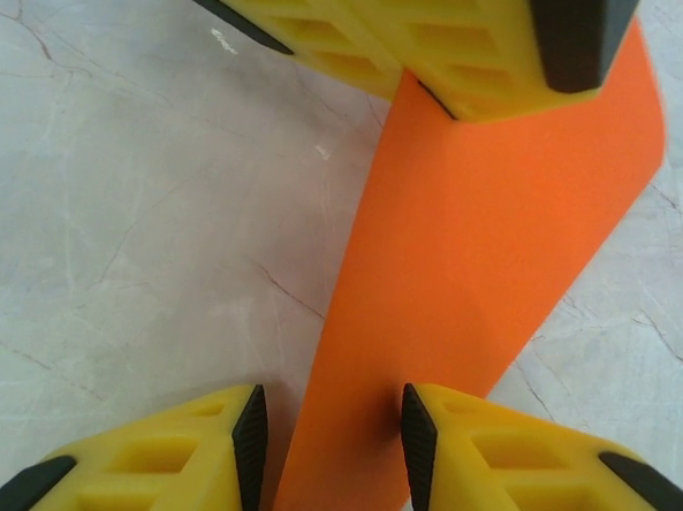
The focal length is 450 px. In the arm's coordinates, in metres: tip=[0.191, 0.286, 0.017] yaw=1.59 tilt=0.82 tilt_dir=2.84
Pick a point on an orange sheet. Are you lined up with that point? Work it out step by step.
Orange sheet: pixel (483, 220)
Going straight down, the gripper lands at: (334, 407)
Offset right in the image ≈ 0.035 m
Offset up in the image ≈ 0.042 m
Image right, in the arm's axes = (cos(yaw), sin(yaw)) = (cos(1.59), sin(1.59)) = (-0.019, 1.000)
Image up, in the arm's axes = (-sin(yaw), cos(yaw)) = (-1.000, -0.019)
Move = offset right × image right + offset up × image up = 0.035 × (-0.019, 1.000) + 0.042 × (-1.000, -0.019) = (-0.043, 0.034) m
Goal = tip + move = (0.191, 0.286) + (-0.043, 0.034) = (0.148, 0.320) m
Distance to move = √((-0.043)² + 0.034²) = 0.055 m
Lined up (within 0.02 m)? 0.055 ≥ 0.02, so no
